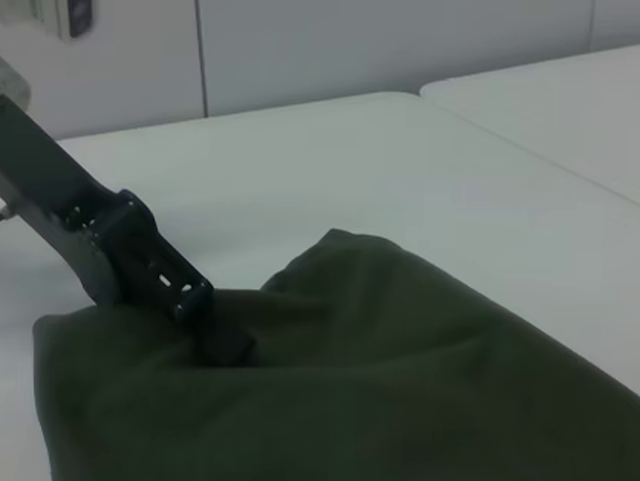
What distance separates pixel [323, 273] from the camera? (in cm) Depth: 48.5 centimetres.
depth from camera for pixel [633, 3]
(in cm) Somewhere near 91.5 centimetres.
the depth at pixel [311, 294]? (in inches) 18.6 inches.
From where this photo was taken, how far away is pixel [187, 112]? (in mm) About 776 millimetres.
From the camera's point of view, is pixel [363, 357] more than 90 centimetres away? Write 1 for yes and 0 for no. 0
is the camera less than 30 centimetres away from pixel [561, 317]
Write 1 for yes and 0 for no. 0
